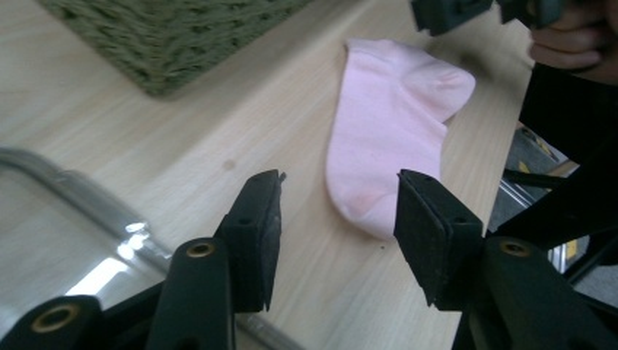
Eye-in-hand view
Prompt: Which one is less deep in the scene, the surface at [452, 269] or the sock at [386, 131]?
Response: The surface at [452, 269].

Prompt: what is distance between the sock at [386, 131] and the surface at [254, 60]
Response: Around 97 mm.

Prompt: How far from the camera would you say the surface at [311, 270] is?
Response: Around 153 mm.

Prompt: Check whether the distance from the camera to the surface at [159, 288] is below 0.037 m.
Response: No.

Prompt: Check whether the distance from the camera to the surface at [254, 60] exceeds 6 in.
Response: Yes.

